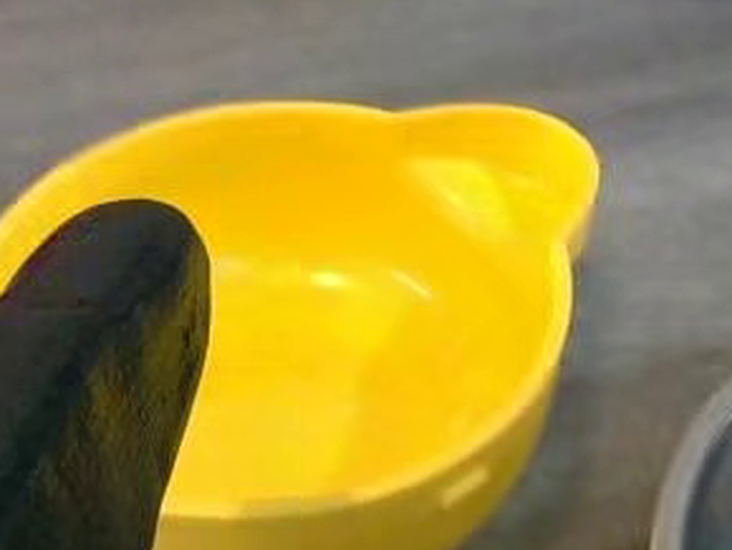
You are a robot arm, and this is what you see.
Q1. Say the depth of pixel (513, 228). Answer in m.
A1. 0.210m.

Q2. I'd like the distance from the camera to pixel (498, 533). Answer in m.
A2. 0.206m.

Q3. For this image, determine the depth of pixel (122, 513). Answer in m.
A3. 0.081m.

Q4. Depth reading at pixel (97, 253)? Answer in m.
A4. 0.089m.

